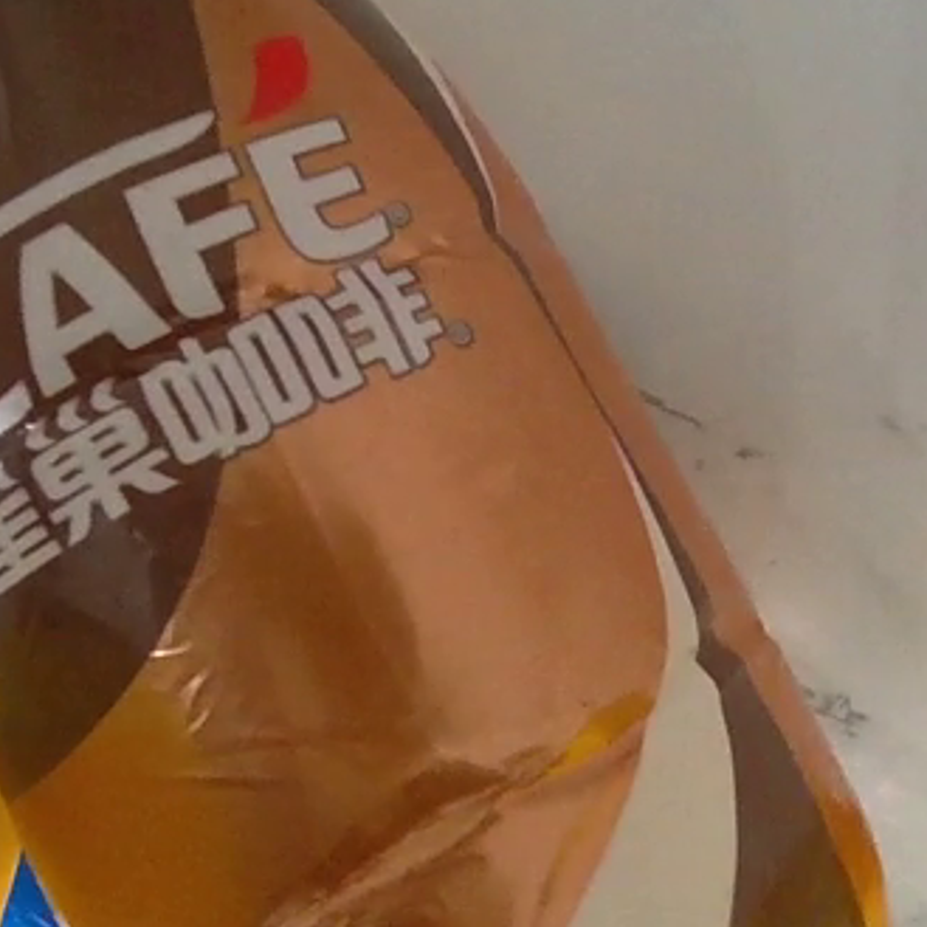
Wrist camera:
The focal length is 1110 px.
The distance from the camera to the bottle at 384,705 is 2.6 inches.
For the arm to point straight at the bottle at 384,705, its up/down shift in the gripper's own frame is 1.0 inches up.
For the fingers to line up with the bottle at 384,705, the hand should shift 0.2 inches left.
